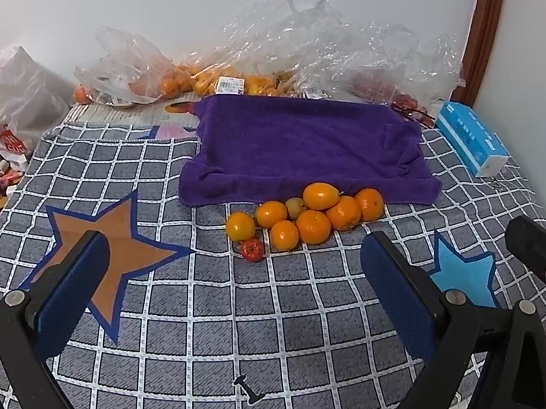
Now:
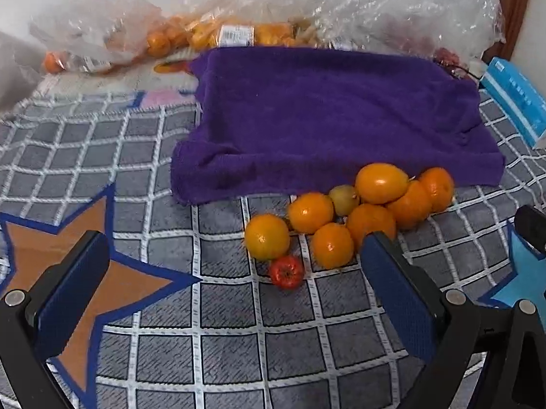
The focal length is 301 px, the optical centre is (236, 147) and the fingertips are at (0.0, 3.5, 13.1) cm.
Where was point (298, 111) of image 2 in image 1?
[273, 146]
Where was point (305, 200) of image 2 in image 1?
[267, 205]
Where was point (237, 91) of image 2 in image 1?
[228, 129]
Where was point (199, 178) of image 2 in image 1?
[198, 189]
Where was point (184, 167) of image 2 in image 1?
[188, 181]
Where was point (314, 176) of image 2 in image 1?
[280, 192]
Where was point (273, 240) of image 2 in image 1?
[244, 228]
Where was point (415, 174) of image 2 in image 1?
[351, 193]
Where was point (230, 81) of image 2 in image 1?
[224, 122]
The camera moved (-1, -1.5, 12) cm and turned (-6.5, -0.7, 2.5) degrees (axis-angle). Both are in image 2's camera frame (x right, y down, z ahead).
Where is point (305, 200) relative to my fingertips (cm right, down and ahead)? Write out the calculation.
In image 1: (267, 205)
Lens distortion: small
Corrected for the turn = (267, 205) rotated by (6.5, 0.7, -2.5) degrees = (272, 169)
Shift in x = 272 − 305 = -33 px
Pixels from centre = 272 − 236 = 36 px
Depth = (focal length × move right − pixels from centre × move ahead) / shift = (301 × (-1) − 36 × 12) / (-33) = (-301 − 432) / (-33) = -733 / (-33) = 22.2 cm
Right of the camera ≈ 5.3 cm
Down from the camera ≈ 4.0 cm
From the fingertips = (right, down, depth) − fingertips = (5.3, 4.0, 22.2) − (0.0, 3.5, 13.1) = (5.3, 0.5, 9.1) cm
Between the fingers? no
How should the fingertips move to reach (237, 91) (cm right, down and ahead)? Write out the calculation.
In image 1: (228, 129)
Lens distortion: small
Corrected for the turn = (228, 129) rotated by (6.5, 0.7, -2.5) degrees = (230, 95)
Shift in x = 230 − 237 = -7 px, too small to triangulate
Depth by eye ≈ 34.2 cm
Right of the camera = (x − centre x) × depth / focal length = (237 − 236) × 34.2 / 301 = 0.1 cm
Down from the camera = (y − centre y) × depth / focal length = (91 − 147) × 34.2 / 301 = -6.4 cm
From the fingertips = (right, down, depth) − fingertips = (0.1, -6.4, 34.2) − (0.0, 3.5, 13.1) = (0.1, -9.9, 21.1) cm
Between the fingers? no
